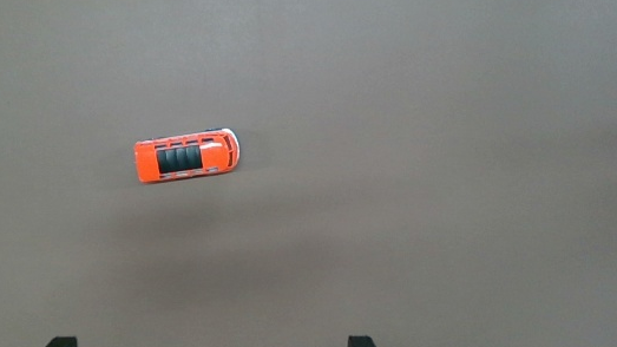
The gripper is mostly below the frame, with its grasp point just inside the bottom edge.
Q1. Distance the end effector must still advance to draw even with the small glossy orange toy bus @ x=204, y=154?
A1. Approx. 36.7 centimetres.

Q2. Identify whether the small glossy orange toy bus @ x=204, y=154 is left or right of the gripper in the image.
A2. I'm going with left.

